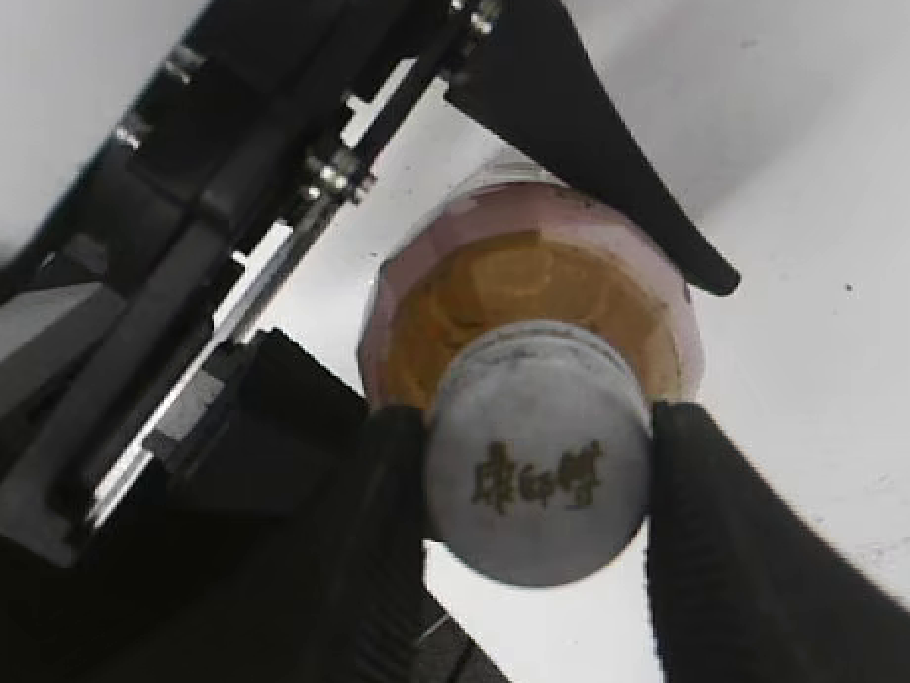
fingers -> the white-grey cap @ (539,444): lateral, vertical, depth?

The white-grey cap @ (539,444) is 0.0 centimetres to the left, 0.4 centimetres up and 0.2 centimetres forward.

